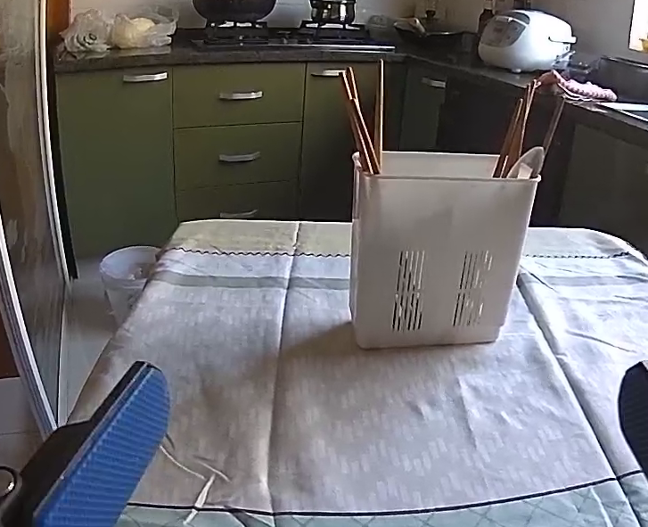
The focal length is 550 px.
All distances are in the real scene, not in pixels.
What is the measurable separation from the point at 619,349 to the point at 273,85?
1.603 metres

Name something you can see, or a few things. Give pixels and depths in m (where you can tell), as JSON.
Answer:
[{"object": "glass sliding door", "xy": [27, 78]}, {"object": "white slotted utensil holder", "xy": [441, 250], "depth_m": 0.424}]

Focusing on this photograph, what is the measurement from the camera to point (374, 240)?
16.39 inches

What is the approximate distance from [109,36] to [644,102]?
181.1 centimetres

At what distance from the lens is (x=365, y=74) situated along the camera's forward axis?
1923mm

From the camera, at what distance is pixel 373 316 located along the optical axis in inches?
17.80

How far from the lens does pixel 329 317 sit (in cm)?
50.9

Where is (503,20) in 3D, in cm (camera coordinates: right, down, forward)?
(59.0, -81.6, 164.5)

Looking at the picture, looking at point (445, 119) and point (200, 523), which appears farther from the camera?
point (445, 119)

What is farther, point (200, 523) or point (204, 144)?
point (204, 144)

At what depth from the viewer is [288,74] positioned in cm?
182.9

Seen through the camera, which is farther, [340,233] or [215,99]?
[215,99]

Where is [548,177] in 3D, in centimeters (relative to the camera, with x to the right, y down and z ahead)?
(59.1, -22.2, 135.3)

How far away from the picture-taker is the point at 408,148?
202.3 cm

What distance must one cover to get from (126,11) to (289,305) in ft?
6.410

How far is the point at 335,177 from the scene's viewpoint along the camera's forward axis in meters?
2.089

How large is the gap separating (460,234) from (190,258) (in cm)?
31.4

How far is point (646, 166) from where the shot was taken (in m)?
1.042
